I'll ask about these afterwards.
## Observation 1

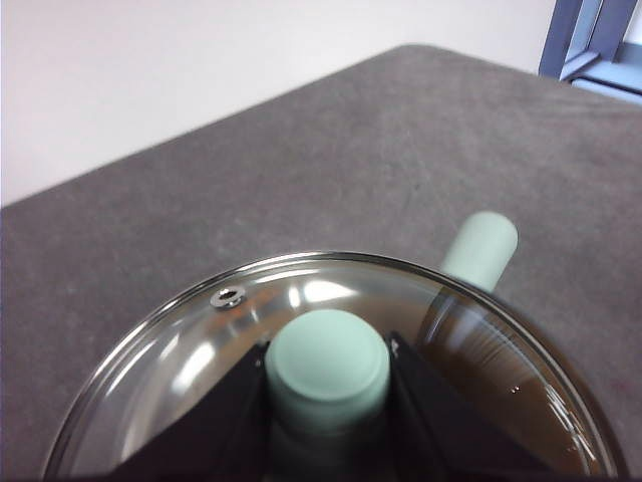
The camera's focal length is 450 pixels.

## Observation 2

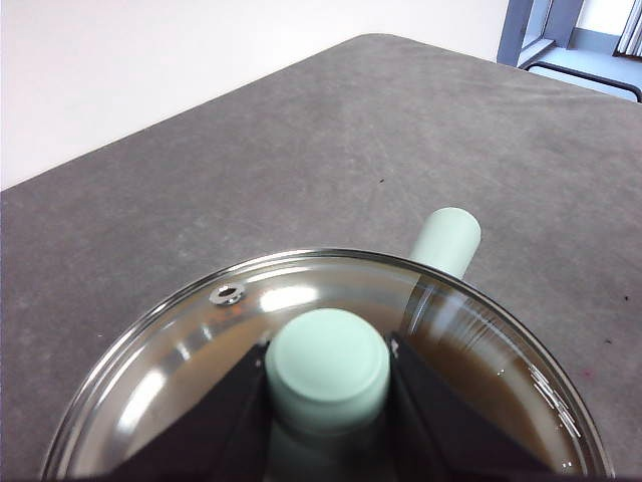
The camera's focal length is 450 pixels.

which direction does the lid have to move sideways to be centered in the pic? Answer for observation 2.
Right
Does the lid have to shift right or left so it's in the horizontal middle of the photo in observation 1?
Right
